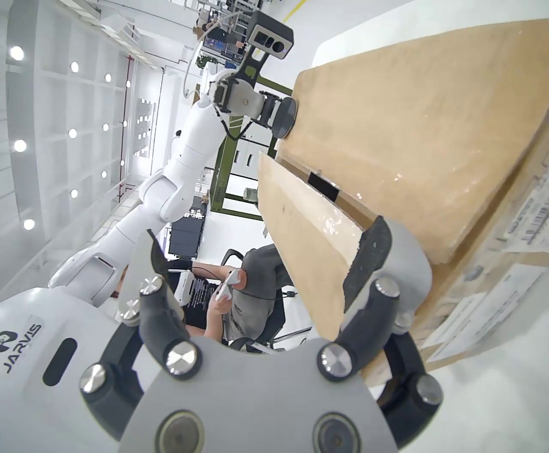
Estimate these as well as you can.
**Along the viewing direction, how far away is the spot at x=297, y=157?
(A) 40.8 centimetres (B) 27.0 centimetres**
B

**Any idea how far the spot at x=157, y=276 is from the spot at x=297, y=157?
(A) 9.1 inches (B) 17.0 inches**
A

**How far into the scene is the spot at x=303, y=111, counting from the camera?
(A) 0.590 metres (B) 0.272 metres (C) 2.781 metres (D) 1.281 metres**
B

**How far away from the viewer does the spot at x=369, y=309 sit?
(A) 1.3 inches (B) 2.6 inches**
B

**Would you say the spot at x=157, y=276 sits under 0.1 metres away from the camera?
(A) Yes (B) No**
A

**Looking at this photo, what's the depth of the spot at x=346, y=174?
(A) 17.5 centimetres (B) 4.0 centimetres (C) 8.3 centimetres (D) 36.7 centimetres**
A

